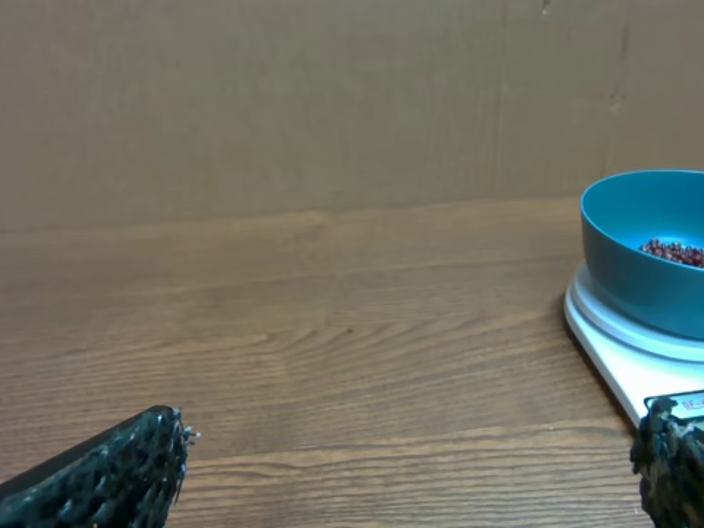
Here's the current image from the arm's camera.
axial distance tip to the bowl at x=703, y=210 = 309 mm
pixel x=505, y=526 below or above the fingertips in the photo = Below
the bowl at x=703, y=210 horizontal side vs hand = Right
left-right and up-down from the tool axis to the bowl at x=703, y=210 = Right 242 mm; down 62 mm
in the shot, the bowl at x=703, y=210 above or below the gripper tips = Above
